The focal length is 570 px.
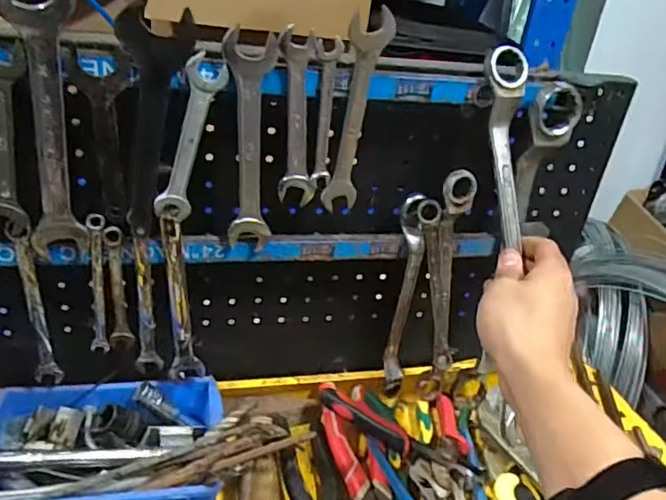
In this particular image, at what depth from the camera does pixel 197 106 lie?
0.412 m

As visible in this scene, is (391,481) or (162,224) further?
(391,481)

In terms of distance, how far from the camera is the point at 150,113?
0.411 meters

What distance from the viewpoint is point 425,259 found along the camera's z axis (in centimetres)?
54.0

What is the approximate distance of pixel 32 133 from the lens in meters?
0.399

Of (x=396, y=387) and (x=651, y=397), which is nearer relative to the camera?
(x=396, y=387)

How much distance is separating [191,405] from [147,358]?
73mm

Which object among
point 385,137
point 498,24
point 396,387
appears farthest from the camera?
point 498,24

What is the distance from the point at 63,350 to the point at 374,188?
1.053 ft

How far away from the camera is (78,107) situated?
1.413ft

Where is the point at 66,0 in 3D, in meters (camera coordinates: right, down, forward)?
(-0.170, -0.159, 0.361)

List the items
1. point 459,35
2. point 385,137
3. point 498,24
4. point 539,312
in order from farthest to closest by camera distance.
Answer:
1. point 498,24
2. point 459,35
3. point 385,137
4. point 539,312

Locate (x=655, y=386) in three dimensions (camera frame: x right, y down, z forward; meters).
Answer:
(0.627, 0.265, 1.100)

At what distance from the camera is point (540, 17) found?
1036 mm

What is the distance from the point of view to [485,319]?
412mm

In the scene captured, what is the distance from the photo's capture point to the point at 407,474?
21.72 inches

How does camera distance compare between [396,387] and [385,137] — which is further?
[396,387]

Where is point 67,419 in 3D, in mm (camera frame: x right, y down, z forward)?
(-242, 154, 516)

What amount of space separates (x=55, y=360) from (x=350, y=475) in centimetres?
29.1

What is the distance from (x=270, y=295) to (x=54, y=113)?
254 mm

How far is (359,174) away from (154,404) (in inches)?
11.47

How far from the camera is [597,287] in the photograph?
1.153 metres

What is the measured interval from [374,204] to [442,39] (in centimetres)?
69.4
